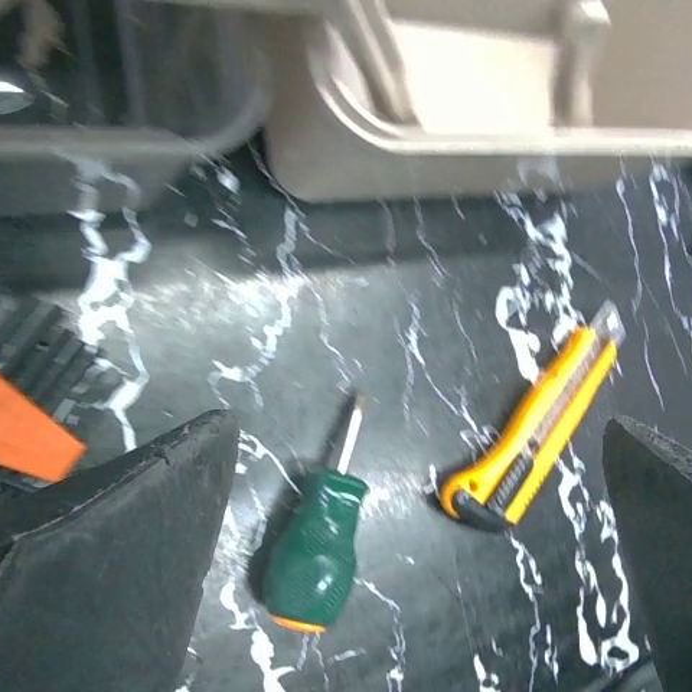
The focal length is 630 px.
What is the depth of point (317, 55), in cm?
16.4
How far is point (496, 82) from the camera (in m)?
0.332
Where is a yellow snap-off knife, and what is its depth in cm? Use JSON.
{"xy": [486, 493], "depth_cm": 29.0}
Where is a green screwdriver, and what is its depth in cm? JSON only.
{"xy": [313, 561], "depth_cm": 23.5}
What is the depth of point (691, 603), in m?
0.100
